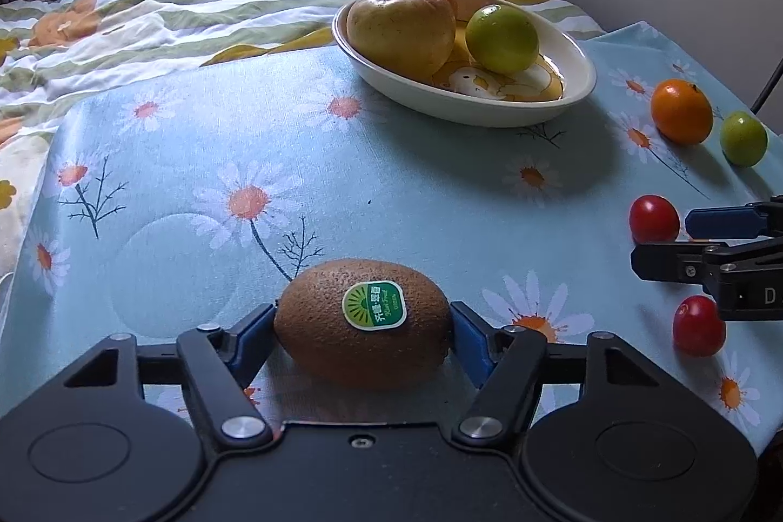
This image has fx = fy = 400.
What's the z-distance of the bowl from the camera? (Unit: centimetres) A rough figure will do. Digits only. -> 29
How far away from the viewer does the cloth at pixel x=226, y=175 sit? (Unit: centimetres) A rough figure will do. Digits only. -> 22
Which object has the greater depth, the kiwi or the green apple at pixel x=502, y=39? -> green apple
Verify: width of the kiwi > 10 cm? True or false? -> false
